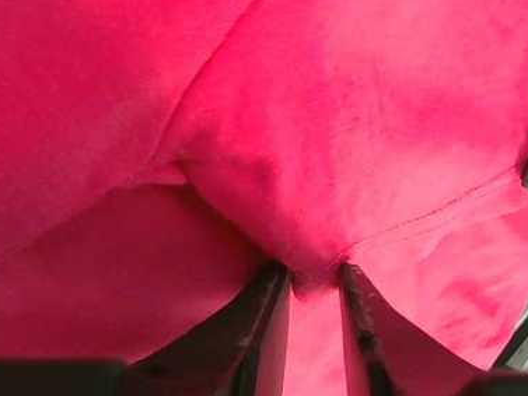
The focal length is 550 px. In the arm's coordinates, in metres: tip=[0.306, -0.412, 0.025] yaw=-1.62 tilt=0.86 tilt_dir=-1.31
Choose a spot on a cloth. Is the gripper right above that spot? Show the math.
Cloth: at (164, 77)
Going straight down, the gripper lands at: (313, 273)
Offset right in the image ≈ -0.034 m
Offset up in the image ≈ 0.066 m
Image right, in the arm's axes = (cos(yaw), sin(yaw)) = (cos(-1.62), sin(-1.62)) = (-0.049, -0.999)
Image up, in the arm's axes = (-sin(yaw), cos(yaw)) = (0.999, -0.049)
Move = offset right * image right + offset up * image up = -0.034 * (-0.049, -0.999) + 0.066 * (0.999, -0.049) = (0.068, 0.031) m
New position = tip + move = (0.306, -0.412) + (0.068, 0.031) = (0.374, -0.381) m
Distance to move = sqrt(0.068^2 + 0.031^2) = 0.075 m
Lined up (within 0.02 m)? 0.075 >= 0.02, so no
